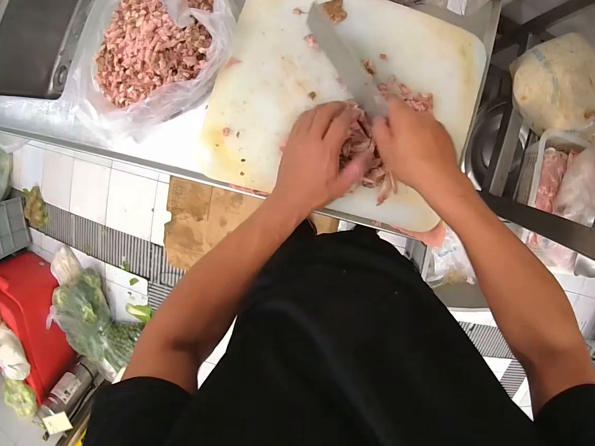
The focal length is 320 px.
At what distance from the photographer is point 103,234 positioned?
5.127ft

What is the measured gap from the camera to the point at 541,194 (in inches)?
19.41

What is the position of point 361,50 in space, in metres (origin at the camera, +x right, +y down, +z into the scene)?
(0.085, -0.262, 0.425)

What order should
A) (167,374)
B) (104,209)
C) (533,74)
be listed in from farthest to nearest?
(104,209)
(533,74)
(167,374)

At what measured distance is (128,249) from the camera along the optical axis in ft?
5.182

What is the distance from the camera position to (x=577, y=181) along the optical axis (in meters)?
0.428

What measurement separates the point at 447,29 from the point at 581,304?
2012mm

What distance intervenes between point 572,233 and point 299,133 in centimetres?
41.1

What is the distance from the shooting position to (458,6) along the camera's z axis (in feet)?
1.266

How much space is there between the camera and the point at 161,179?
4.657ft

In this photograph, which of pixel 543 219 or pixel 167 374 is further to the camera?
pixel 543 219

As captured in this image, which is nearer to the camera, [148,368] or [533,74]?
[148,368]

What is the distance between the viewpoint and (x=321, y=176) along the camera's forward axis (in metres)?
0.385

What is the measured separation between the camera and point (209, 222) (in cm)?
144.6

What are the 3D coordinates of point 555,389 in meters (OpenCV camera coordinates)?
(0.222, 0.152, 0.184)

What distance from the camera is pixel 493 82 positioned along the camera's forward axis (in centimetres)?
89.1

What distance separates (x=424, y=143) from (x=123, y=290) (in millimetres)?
1830

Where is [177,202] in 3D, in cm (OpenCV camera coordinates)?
(-57.1, -9.8, 143.1)

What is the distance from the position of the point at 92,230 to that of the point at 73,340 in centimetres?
75.3

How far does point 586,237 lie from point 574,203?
0.724 ft

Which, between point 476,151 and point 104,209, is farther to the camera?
point 104,209

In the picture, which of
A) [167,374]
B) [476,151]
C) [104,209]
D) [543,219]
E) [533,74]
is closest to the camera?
[167,374]

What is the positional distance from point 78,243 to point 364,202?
1.851 meters
